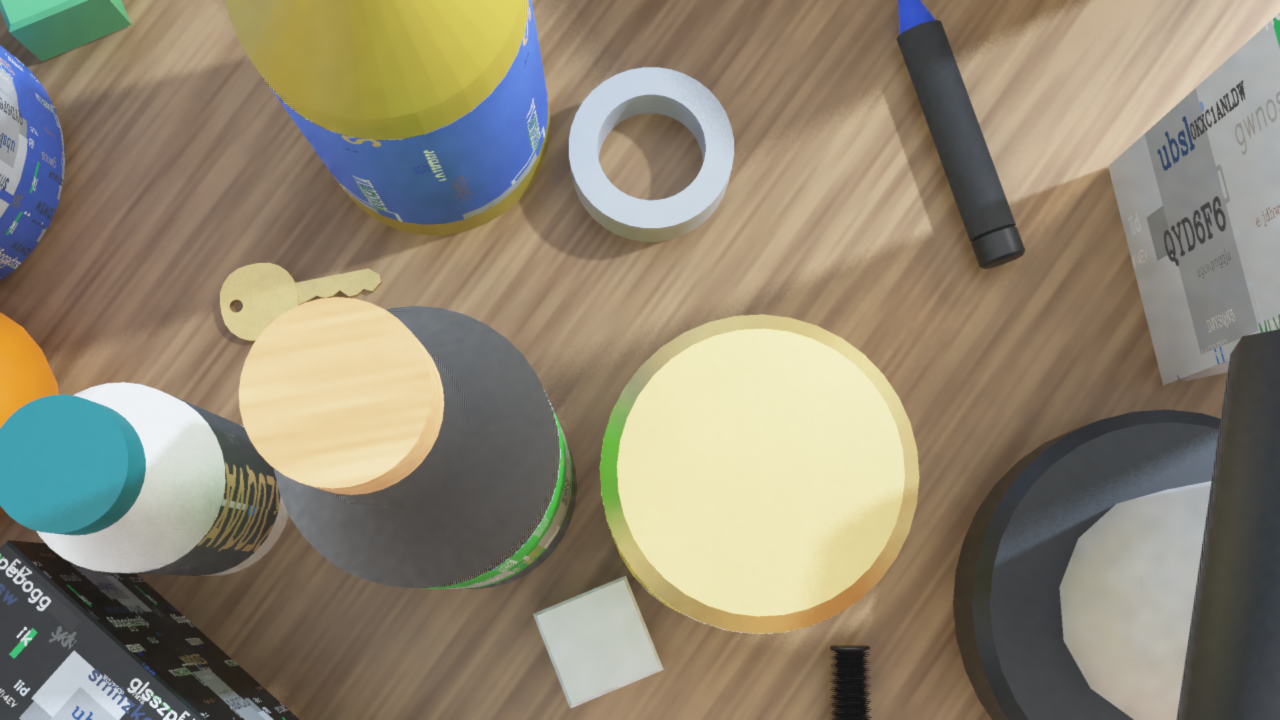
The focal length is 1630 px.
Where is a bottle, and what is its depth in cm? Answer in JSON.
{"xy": [139, 483], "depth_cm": 36.1}
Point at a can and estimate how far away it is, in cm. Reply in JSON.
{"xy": [759, 474], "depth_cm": 37.4}
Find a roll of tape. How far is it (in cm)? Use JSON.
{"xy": [657, 99], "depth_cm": 48.5}
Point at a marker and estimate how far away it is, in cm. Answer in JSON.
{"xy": [957, 137], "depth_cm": 48.4}
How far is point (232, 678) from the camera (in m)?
0.454
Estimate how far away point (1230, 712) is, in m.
0.287
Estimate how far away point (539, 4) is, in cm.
50.4
